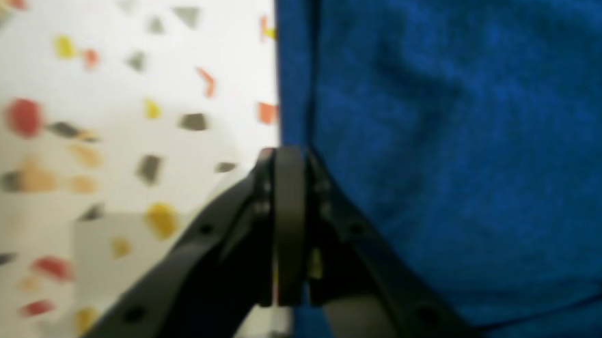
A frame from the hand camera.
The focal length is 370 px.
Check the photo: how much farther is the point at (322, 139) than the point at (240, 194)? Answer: Around 4.6cm
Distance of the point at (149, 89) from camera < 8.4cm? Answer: No
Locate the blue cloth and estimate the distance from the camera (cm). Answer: (490, 136), 14.8cm
